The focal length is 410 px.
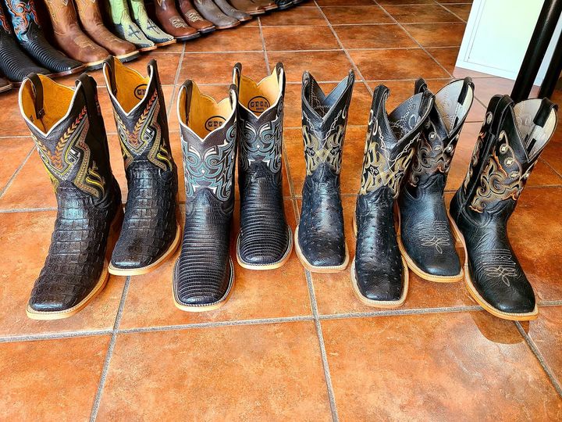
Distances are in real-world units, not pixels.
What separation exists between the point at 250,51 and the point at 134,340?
2.04 metres

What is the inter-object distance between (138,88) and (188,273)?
53 centimetres

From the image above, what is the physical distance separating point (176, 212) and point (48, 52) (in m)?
1.50

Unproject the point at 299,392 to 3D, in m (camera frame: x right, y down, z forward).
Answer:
(0.04, 0.37, 0.84)

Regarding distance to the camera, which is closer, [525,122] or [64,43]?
[525,122]

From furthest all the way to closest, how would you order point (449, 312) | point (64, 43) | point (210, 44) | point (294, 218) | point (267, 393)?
point (210, 44), point (64, 43), point (294, 218), point (449, 312), point (267, 393)

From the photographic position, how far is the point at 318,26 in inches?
116

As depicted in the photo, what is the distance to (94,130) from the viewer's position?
1003mm

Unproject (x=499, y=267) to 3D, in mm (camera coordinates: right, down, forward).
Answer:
(533, 138, 1010)

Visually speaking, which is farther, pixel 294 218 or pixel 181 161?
pixel 181 161

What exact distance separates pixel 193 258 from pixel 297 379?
0.38 m

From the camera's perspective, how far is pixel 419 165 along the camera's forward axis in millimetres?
1098

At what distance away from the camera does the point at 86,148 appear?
0.97 metres

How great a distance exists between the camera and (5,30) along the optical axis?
6.54ft

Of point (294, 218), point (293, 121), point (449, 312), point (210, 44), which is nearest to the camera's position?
point (449, 312)

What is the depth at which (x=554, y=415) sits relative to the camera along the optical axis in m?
0.81

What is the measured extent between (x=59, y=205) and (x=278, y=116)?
0.58 metres

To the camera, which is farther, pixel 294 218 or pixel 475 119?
pixel 475 119

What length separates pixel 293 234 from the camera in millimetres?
1182

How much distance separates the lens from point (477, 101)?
6.51 feet

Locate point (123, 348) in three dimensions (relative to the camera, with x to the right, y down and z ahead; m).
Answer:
(-0.34, 0.30, 0.91)

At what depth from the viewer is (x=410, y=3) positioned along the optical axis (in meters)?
3.49

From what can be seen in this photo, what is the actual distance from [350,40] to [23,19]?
1.87 metres
